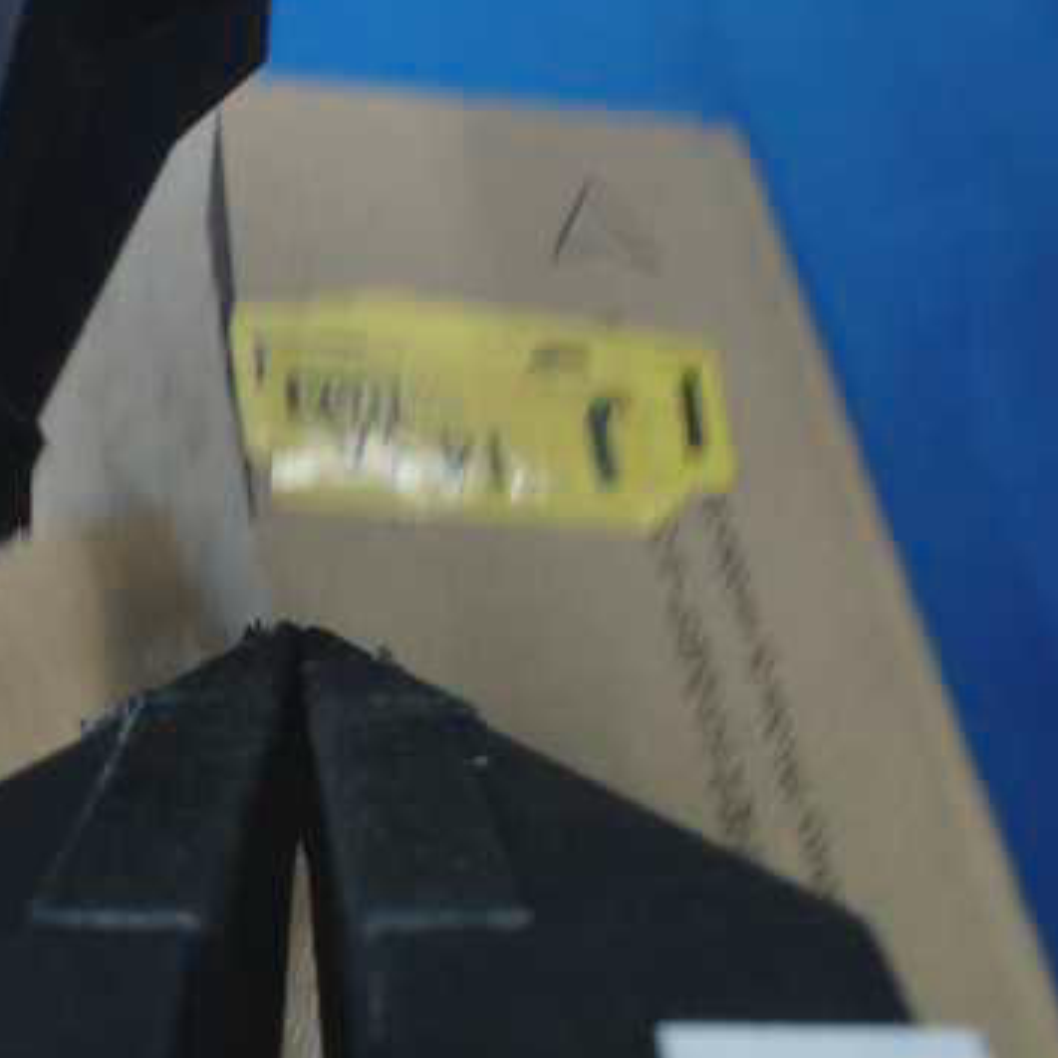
the yellow sticker length estimate ... 6 centimetres
